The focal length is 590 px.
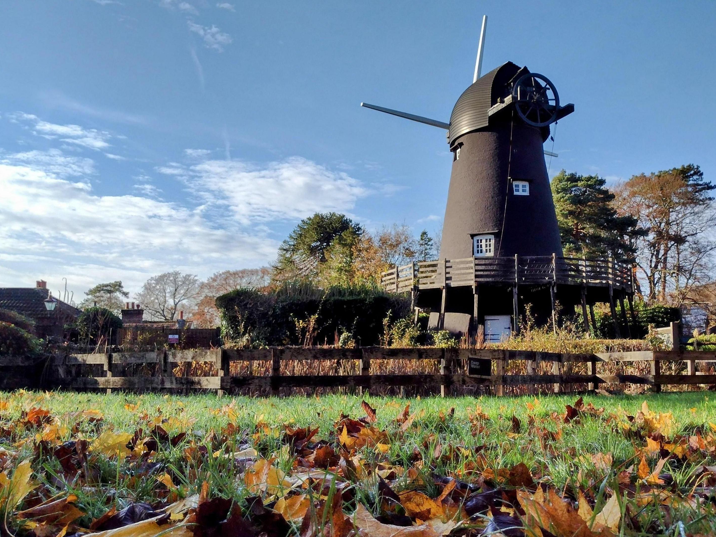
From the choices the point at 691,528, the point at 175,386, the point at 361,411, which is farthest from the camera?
the point at 175,386

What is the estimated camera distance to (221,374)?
8.84m

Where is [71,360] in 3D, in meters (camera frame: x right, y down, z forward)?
(-5.36, 1.72, 11.35)

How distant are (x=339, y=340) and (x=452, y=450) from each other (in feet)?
56.2

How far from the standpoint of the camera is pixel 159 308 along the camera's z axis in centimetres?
5747

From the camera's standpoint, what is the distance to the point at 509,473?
1.89 m

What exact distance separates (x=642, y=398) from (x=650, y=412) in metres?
5.91

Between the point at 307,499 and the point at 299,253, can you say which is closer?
the point at 307,499

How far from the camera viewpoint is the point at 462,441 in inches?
115

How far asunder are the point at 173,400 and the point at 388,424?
12.6 ft

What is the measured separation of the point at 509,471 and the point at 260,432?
1.51 metres

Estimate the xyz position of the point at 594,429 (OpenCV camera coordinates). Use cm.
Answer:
(131, 89, 319)

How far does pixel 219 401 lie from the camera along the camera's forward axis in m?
6.55

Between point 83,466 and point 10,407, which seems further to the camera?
point 10,407

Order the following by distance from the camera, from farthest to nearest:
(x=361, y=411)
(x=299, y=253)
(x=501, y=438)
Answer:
(x=299, y=253), (x=361, y=411), (x=501, y=438)

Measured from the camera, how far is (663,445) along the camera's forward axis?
99.3 inches

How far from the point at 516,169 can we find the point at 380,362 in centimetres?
1711

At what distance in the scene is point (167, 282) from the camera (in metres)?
57.1

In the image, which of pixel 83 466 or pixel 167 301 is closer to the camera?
pixel 83 466

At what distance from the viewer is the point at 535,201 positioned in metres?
25.6

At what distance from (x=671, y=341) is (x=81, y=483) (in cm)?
2195

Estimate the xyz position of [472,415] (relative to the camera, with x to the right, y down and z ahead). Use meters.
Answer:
(0.78, 1.00, 3.97)

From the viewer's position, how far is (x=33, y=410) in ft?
12.4
